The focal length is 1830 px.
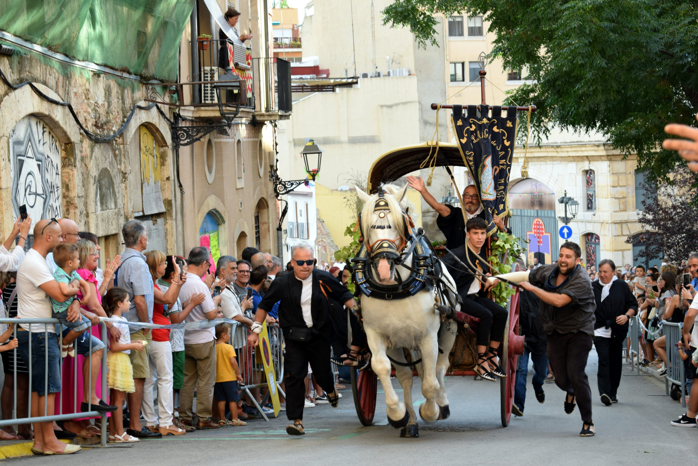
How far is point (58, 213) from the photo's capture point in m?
22.2

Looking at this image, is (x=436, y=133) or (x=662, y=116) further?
(x=662, y=116)

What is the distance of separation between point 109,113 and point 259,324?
29.4 feet

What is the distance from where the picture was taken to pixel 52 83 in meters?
21.6

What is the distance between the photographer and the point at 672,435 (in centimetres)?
1716

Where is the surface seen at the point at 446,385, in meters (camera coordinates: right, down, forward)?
(1.55, 2.42, 29.22)

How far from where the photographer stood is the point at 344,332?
1783 centimetres

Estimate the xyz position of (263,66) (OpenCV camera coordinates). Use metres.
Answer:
(-2.13, -4.17, 45.81)

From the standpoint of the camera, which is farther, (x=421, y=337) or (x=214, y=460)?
(x=421, y=337)

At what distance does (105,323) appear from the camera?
15.5 metres

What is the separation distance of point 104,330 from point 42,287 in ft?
4.27

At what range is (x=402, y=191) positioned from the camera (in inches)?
621

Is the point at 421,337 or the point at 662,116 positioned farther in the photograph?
the point at 662,116

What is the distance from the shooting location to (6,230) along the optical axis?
1856 centimetres

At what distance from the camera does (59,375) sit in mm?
14531

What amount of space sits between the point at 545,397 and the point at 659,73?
21.5 ft

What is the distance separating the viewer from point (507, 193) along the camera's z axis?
19312 mm

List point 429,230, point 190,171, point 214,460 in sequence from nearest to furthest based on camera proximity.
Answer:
point 214,460 < point 190,171 < point 429,230

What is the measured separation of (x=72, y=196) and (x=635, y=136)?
10642mm

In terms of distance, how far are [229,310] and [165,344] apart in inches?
115

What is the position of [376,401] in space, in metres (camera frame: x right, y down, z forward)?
(0.35, 2.11, 22.94)

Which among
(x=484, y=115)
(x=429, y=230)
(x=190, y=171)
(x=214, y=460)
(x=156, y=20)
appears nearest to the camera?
(x=214, y=460)

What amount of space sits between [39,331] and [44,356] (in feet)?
0.69
